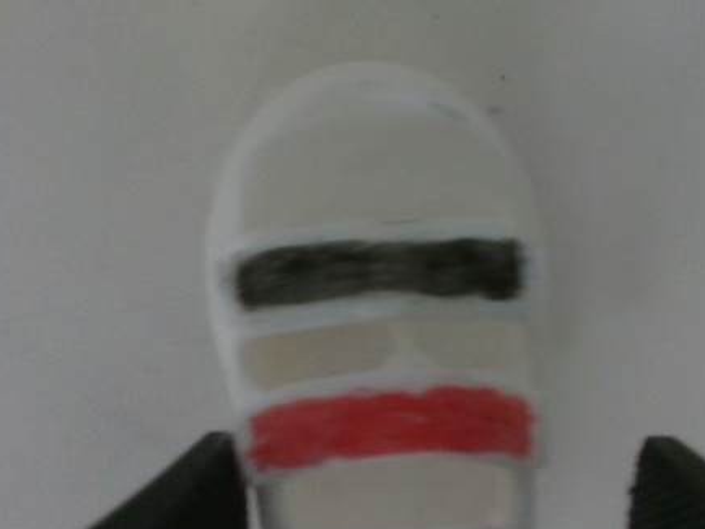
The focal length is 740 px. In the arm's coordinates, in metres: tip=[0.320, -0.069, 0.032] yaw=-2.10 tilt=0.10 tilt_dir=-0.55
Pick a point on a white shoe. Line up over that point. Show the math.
White shoe: at (380, 352)
Going straight down, the gripper lands at: (441, 487)
Error right in the picture ≈ -0.010 m
Error up in the picture ≈ 0.025 m
Picture right, in the arm's axes = (cos(yaw), sin(yaw)) = (cos(-2.10), sin(-2.10)) = (-0.505, -0.863)
Picture up, in the arm's axes = (-sin(yaw), cos(yaw)) = (0.863, -0.505)
Move = error right · picture right + error up · picture up = -0.010 · (-0.505, -0.863) + 0.025 · (0.863, -0.505) = (0.027, -0.004) m
Goal = tip + move = (0.320, -0.069) + (0.027, -0.004) = (0.347, -0.073) m
Length of the move = √(0.027² + (-0.004)²) = 0.027 m
Lined up before the move (within 0.02 m)? 0.027 ≥ 0.02, so no
